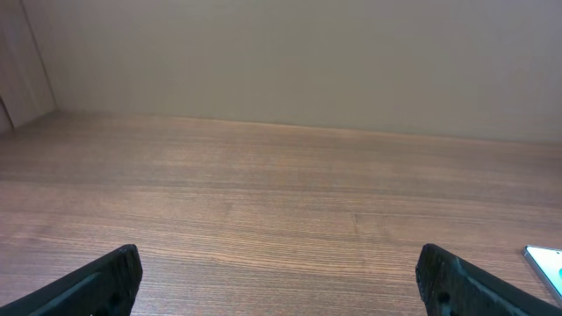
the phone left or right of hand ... right
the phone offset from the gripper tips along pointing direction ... 17 cm
